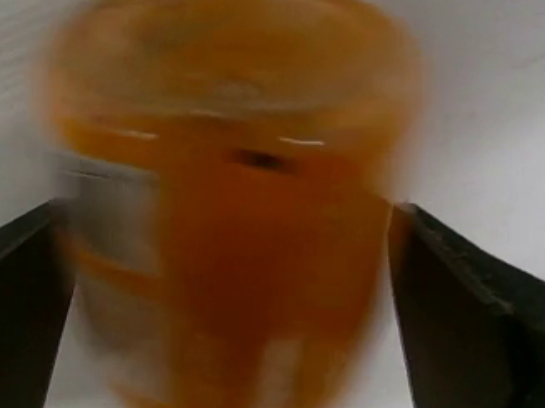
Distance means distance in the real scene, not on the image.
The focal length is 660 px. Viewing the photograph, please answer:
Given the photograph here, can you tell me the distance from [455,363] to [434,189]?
3.20 inches

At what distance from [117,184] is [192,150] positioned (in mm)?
16

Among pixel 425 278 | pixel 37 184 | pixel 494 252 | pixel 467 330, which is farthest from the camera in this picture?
pixel 494 252

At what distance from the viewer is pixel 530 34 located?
163 millimetres

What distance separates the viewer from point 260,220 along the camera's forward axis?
0.372 feet

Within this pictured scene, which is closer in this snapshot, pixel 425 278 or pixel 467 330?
pixel 467 330

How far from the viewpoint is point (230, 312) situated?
0.121 m

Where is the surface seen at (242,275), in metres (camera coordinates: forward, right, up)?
(0.118, -0.005, -0.012)

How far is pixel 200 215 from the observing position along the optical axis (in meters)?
0.112

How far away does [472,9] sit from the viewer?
0.513ft

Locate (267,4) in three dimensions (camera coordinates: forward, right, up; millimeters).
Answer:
(135, -1, 42)

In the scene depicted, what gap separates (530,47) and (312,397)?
0.102 metres

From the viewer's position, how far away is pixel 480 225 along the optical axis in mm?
185

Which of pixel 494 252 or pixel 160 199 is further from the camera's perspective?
pixel 494 252

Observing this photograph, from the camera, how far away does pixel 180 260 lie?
116 millimetres

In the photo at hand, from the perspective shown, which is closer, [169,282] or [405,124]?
[169,282]

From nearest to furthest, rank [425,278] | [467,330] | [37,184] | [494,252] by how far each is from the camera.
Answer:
[467,330]
[425,278]
[37,184]
[494,252]

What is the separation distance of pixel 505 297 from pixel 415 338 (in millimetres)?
38

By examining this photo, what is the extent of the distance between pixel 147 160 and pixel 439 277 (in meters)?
0.052

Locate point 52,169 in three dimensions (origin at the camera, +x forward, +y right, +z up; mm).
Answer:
(152, -52, 8)

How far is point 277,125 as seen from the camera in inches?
4.34

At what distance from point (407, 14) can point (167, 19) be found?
2.31 inches

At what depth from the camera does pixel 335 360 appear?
134 mm
